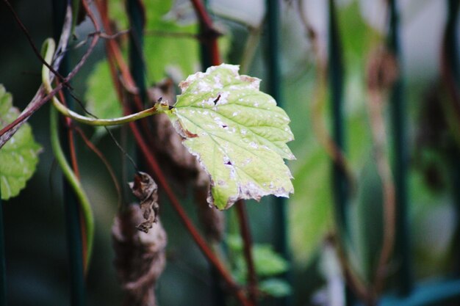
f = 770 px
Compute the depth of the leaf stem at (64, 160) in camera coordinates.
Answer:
Approx. 35.8 centimetres.
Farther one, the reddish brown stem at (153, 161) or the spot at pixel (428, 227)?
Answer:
The spot at pixel (428, 227).
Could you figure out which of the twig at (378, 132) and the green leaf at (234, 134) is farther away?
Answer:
The twig.
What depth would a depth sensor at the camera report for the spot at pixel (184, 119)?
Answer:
Approx. 30.2 centimetres.
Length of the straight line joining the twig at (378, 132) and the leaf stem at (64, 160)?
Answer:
Approx. 26.2 centimetres.
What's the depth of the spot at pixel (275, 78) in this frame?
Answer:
Approx. 45.5 centimetres.
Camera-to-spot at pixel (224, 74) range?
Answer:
Approx. 31.3 centimetres.
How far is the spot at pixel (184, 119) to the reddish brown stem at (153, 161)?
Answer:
Approx. 8.9 centimetres.
